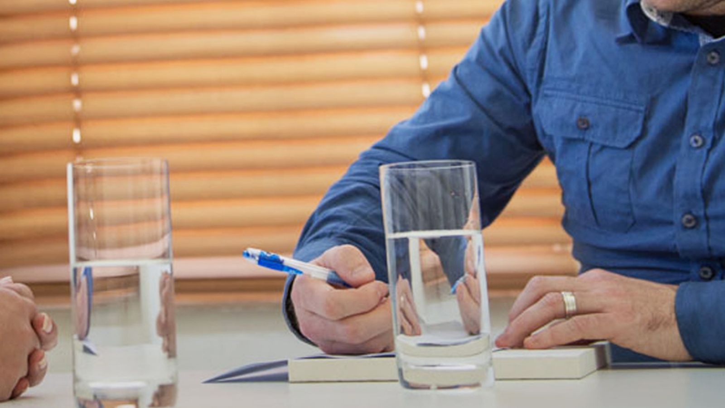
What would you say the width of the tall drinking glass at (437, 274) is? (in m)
0.059
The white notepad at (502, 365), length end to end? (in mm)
220
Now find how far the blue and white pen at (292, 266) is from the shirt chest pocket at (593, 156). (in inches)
18.2
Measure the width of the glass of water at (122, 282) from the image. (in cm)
5.8
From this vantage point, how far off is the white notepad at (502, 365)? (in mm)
1134
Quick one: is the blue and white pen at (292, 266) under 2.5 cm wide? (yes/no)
Yes
